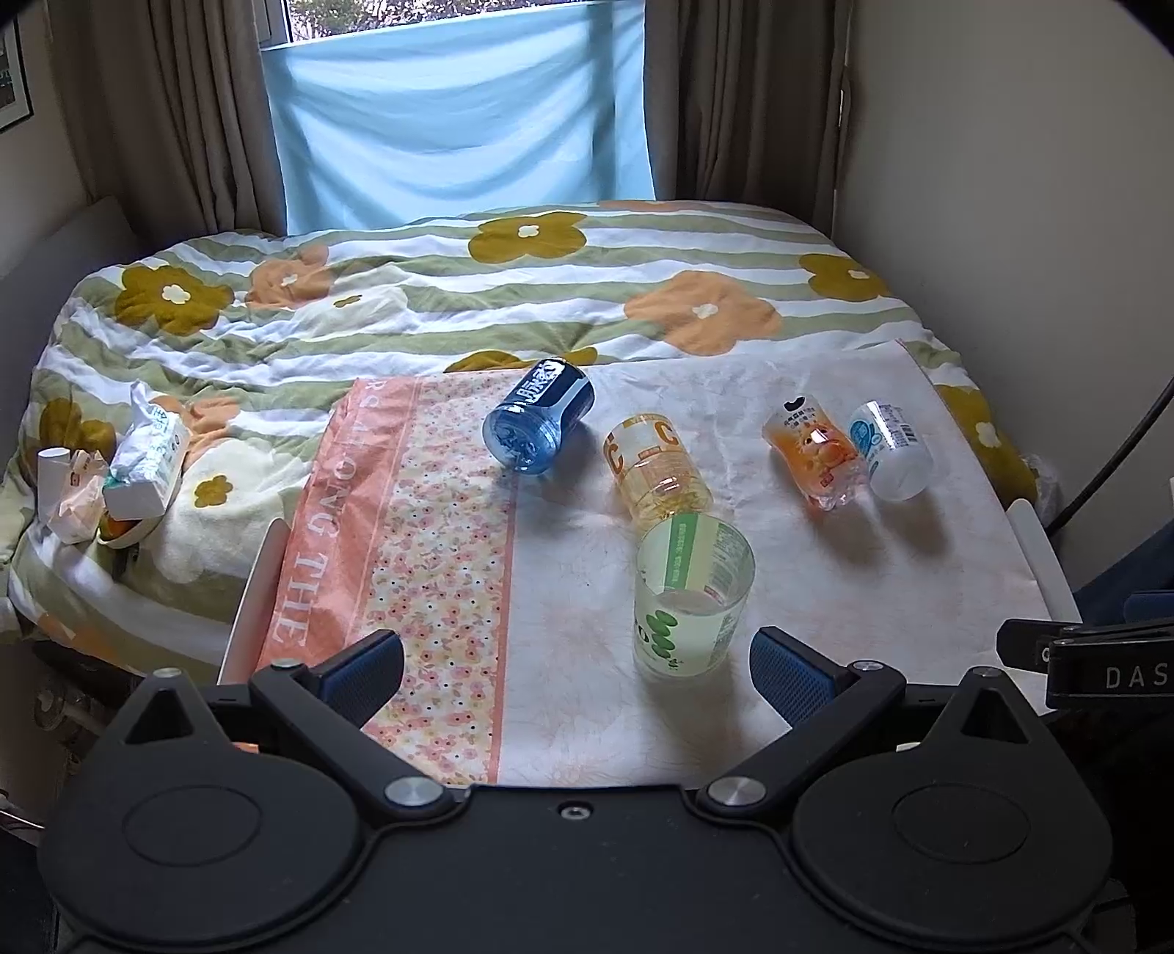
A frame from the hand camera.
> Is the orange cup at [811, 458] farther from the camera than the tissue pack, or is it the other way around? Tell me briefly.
Looks like the tissue pack.
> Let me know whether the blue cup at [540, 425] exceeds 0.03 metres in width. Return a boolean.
True
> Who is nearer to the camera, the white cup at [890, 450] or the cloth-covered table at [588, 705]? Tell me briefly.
Going with the cloth-covered table.
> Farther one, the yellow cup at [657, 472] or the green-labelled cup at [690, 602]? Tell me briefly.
The yellow cup is the farther one.
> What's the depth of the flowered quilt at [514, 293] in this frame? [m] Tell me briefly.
That's 0.98 metres.
